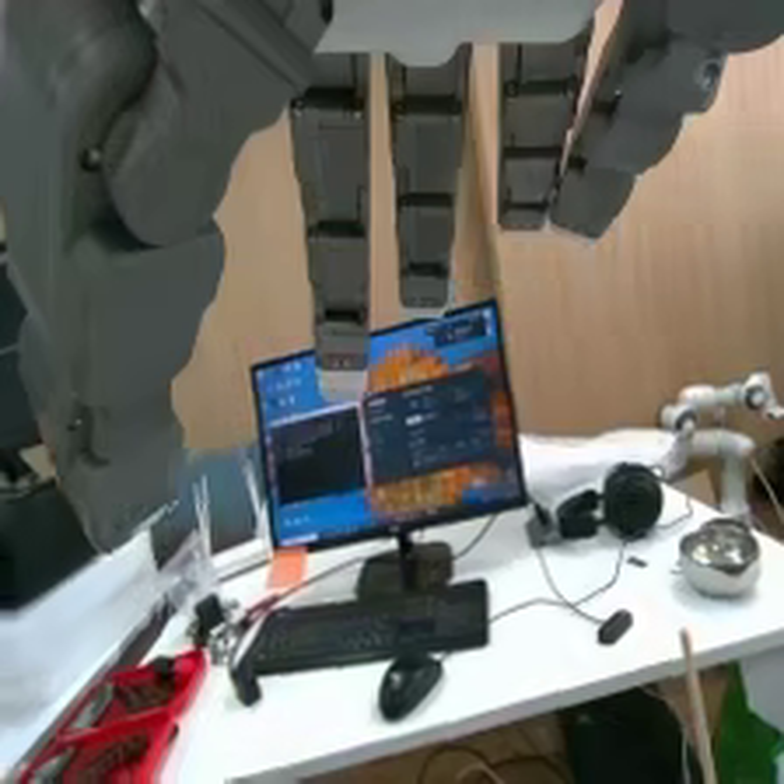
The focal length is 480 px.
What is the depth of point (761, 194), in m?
2.608
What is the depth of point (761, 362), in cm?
264.2
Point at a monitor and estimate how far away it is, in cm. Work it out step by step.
Pixel: (432, 439)
Endpoints: (263, 454), (514, 403)
Span in the image = sqrt((514 - 263)^2 + (454 - 403)^2) = 256 px
Actual span ≈ 53.7 cm
Distance from the camera = focal length * actual span / span in the image = 480 * 53.7 / 256 = 100.7 cm
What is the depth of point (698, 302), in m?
2.618
